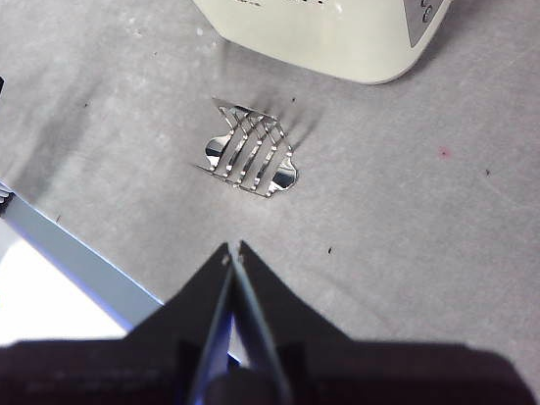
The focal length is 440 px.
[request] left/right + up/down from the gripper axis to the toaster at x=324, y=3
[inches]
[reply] right 2.6 / up 2.6
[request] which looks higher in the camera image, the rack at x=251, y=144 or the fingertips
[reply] the rack at x=251, y=144
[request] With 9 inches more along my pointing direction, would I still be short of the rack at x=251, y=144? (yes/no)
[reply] yes
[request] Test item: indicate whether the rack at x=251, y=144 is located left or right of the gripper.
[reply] right
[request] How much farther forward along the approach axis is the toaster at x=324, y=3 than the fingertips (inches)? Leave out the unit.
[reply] 9.6
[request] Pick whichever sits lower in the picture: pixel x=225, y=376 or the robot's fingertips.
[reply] pixel x=225, y=376
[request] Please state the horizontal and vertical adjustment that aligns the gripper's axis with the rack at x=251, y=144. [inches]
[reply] right 0.7 / down 3.1
